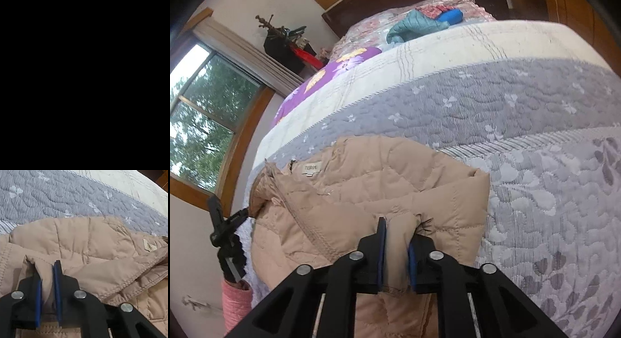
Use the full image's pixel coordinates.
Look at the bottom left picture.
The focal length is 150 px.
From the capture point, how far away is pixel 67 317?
7.6cm

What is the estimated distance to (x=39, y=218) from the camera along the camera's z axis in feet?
0.617

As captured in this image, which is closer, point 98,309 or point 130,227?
point 98,309

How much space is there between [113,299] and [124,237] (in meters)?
0.106

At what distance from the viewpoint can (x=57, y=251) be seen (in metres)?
0.158

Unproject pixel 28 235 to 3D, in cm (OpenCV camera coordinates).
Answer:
(-5.6, -1.8, 14.5)

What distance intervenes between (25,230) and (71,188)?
0.137 meters

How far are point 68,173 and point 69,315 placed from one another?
0.842ft

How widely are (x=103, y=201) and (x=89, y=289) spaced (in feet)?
0.631

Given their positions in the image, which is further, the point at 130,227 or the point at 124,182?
the point at 124,182

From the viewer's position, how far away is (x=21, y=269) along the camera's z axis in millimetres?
117

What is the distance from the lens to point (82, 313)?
78mm

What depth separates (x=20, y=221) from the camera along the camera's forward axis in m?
0.172

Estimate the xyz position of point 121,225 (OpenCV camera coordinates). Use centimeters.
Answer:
(6.1, -4.3, 23.4)

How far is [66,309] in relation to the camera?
79 mm

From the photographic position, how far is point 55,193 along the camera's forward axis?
0.720 ft

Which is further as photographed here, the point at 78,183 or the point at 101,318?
the point at 78,183

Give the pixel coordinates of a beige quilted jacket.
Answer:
(95, 247)
